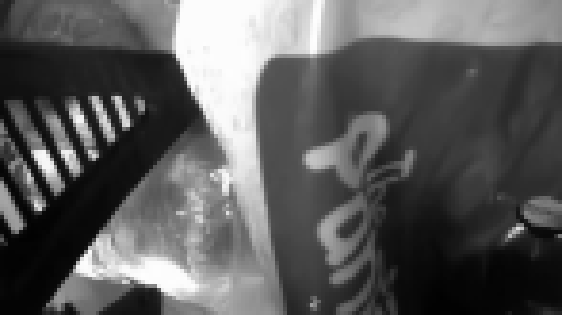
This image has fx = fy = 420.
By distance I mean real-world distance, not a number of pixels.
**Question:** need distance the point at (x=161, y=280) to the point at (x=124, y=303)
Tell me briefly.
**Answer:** Somewhere around 51 mm.

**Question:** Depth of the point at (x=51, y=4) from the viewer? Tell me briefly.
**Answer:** 132 mm.

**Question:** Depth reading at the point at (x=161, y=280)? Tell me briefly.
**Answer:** 131 mm or so.

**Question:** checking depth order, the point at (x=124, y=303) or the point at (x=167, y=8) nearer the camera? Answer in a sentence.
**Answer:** The closer one is the point at (x=124, y=303).

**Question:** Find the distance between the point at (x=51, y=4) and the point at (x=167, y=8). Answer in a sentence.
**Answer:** It comes to 42 mm.

